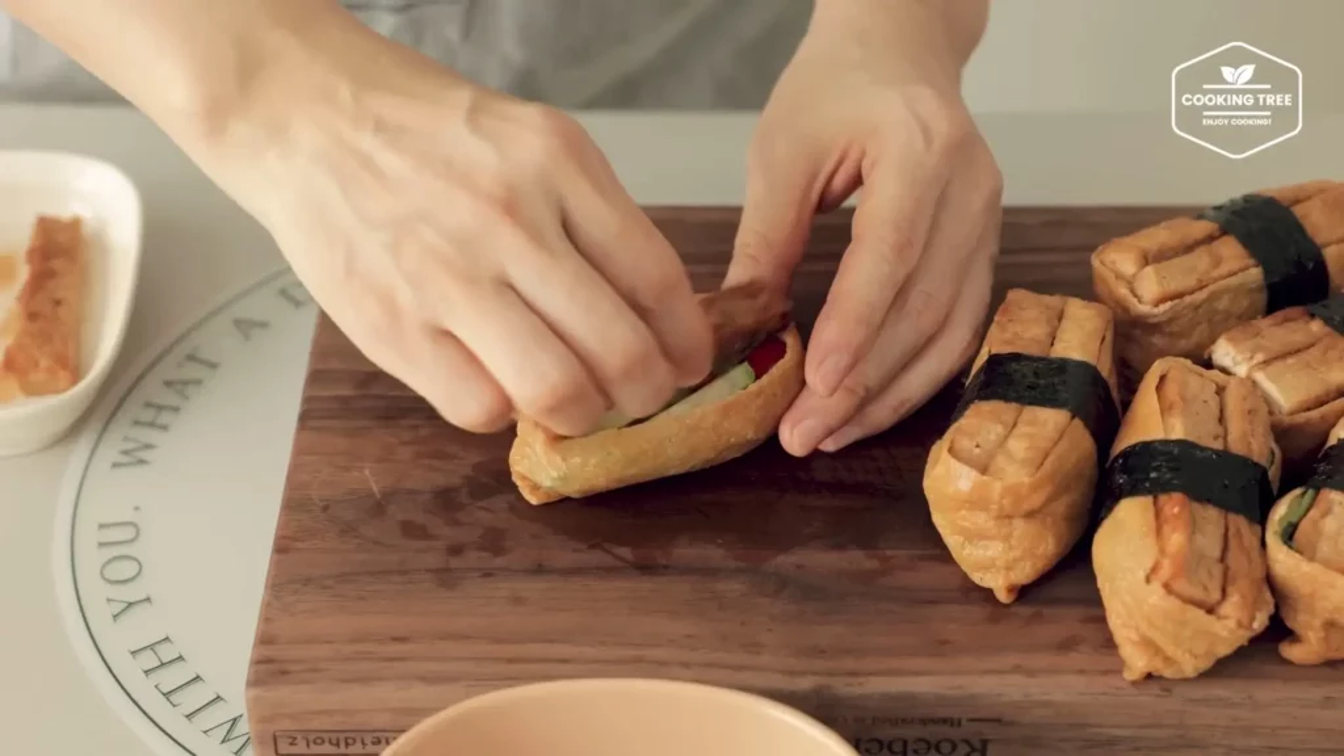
The nori seaweed strip near x=1188, y=477: less than 0.86 m from camera? (Y/N)
Y.

Checking: how far is the point at x=1226, y=461 from the inari sushi roll near x=1185, y=523? Measure in meters. Roughly is fine.
Approx. 0.03 m.

Measure the straight-line distance from the point at x=793, y=474 to the nori seaweed strip near x=1188, y=477. Measure in meters. Roughly is fine.
Approx. 0.12 m.

is the inari sushi roll near x=1185, y=523 further away than 1 m from cam
(Y/N)
N.

